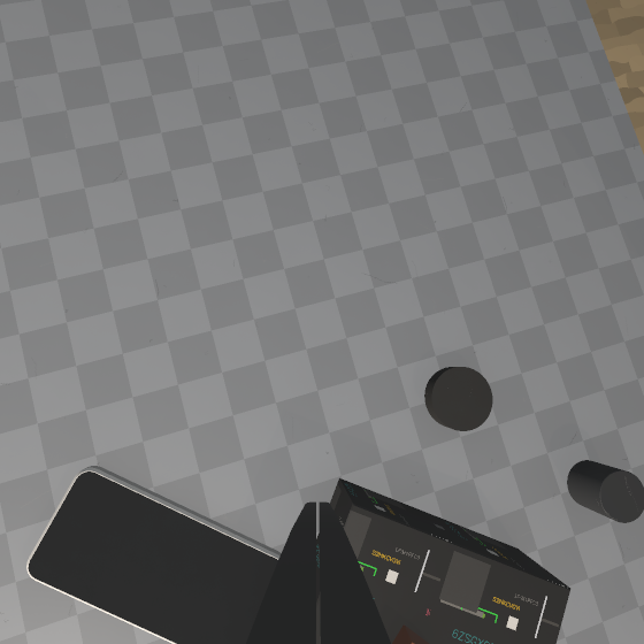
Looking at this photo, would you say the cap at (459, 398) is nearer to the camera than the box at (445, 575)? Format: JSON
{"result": false}

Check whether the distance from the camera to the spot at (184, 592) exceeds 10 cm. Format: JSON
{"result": true}

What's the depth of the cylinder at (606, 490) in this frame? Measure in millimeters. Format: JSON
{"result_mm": 250}

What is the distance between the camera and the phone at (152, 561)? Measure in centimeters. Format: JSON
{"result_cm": 23.7}

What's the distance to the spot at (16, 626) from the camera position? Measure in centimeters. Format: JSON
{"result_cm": 23.2}

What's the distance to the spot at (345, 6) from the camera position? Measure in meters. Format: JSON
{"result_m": 0.308}

